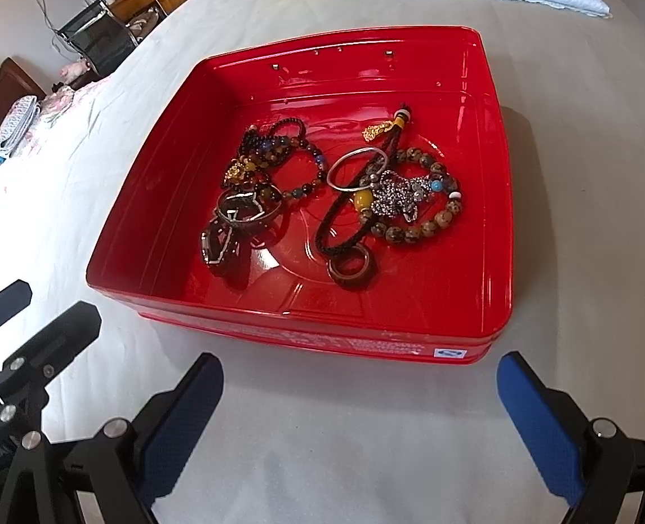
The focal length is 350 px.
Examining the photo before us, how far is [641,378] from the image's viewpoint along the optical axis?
0.436 ft

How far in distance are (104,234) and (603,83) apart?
0.47 metres

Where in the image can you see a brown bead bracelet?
[428, 226]

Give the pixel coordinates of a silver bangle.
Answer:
(357, 169)

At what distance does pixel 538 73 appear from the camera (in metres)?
0.25

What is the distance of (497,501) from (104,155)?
0.53 metres

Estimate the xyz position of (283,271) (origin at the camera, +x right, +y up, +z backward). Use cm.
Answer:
(-2.6, -0.6, -23.2)

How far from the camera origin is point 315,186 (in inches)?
9.90

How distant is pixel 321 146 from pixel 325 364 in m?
0.17

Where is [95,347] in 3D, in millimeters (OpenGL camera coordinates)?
(-205, -75, -254)

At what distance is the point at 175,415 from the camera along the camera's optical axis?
3.02 inches

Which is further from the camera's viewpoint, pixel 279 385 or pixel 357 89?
pixel 357 89

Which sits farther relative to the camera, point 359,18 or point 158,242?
point 359,18

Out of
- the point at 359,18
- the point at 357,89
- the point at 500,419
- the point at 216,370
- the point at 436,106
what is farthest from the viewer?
the point at 359,18

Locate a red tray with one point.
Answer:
[495,130]

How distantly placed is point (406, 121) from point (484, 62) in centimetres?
7.9

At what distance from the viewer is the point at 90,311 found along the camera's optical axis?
0.13 m

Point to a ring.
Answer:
[351, 268]

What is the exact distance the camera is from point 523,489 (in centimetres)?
13.4

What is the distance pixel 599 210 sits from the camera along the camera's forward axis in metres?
0.18

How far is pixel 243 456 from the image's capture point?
7.31 inches

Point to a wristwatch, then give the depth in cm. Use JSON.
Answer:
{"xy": [224, 243], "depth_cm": 23.7}
